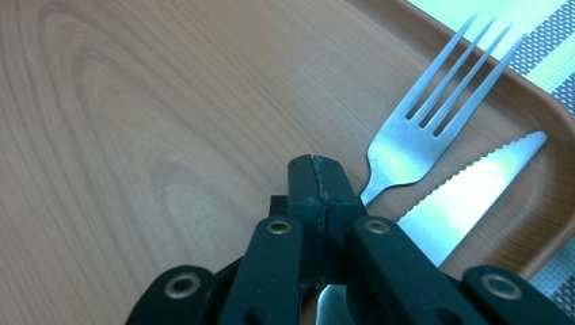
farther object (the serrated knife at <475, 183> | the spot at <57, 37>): spot at <57, 37>
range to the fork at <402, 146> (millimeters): 111
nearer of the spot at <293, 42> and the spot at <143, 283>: spot at <143, 283>
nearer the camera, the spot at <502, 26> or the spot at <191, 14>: spot at <502, 26>
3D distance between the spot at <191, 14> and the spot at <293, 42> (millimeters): 60
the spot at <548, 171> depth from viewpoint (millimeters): 99
